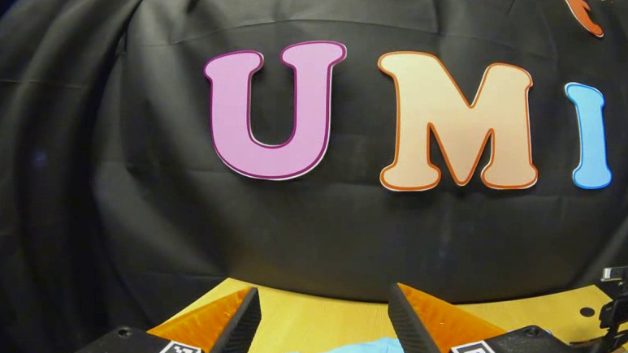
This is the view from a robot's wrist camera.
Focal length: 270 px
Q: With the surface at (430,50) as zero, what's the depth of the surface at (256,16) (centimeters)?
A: Approx. 6.6 cm.
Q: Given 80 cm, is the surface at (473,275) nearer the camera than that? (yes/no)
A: Yes.
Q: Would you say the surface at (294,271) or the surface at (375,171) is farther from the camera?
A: The surface at (294,271).
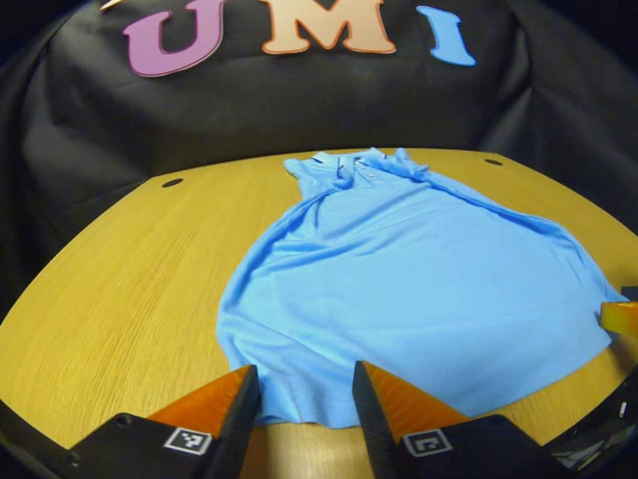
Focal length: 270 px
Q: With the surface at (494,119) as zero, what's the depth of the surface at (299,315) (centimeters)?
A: Approx. -43.1 cm.
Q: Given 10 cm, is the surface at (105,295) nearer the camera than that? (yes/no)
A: No.
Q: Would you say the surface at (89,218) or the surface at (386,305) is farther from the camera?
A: The surface at (89,218).
